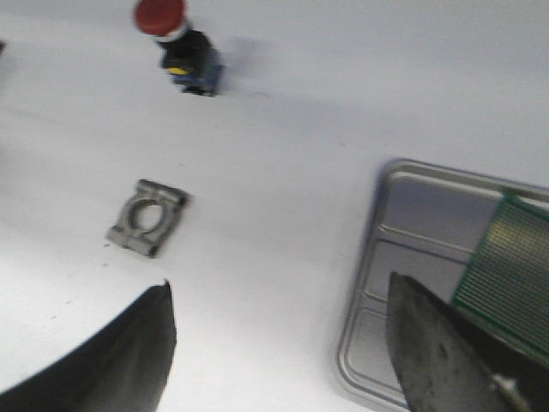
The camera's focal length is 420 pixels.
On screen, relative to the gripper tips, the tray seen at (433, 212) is higher.
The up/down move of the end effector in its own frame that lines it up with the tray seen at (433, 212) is 0.036 meters down.
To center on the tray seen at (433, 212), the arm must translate right.
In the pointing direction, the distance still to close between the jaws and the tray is 0.157 meters.
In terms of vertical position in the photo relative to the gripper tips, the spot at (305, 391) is further down.
